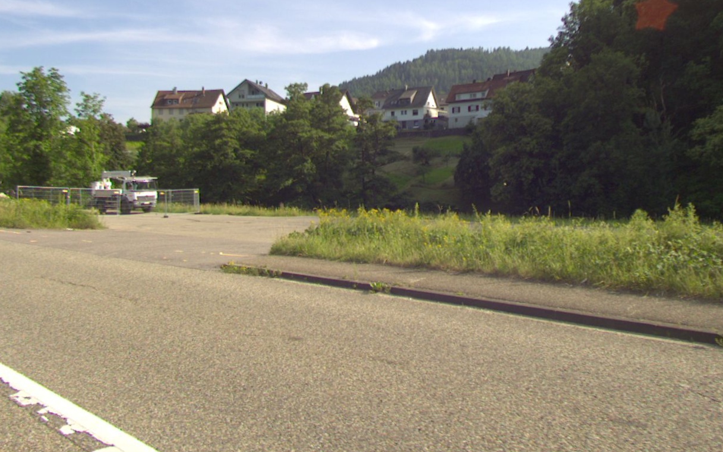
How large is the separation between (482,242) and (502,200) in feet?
227

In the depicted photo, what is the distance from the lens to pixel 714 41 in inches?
2783

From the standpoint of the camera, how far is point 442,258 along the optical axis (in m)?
9.02

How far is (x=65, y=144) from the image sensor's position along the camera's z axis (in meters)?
61.1

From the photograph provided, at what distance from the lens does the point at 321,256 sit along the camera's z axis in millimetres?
10515

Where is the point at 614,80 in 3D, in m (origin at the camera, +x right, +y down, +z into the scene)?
(29.69, -16.54, 66.92)

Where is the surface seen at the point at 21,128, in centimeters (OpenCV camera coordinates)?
(-3772, -1062, 6692)

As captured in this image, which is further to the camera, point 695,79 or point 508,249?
point 695,79

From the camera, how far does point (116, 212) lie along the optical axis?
51596mm

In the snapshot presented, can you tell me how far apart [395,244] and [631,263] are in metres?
4.14

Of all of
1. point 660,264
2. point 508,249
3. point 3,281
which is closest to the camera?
point 660,264

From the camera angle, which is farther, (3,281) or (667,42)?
(667,42)

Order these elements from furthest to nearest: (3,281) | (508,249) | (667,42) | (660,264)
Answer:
1. (667,42)
2. (3,281)
3. (508,249)
4. (660,264)

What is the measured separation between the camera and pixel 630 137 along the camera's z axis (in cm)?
7700

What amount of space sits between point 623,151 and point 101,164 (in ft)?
190

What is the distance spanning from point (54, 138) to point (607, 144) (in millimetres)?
65549

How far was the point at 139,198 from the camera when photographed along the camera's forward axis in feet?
165

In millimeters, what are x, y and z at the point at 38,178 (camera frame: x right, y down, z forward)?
(-35193, -5181, 66235)

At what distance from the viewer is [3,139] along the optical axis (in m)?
76.8

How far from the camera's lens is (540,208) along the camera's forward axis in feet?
245

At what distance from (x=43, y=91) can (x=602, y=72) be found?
63.1m

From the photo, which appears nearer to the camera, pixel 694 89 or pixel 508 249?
pixel 508 249

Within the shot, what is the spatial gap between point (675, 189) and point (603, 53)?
18884 mm
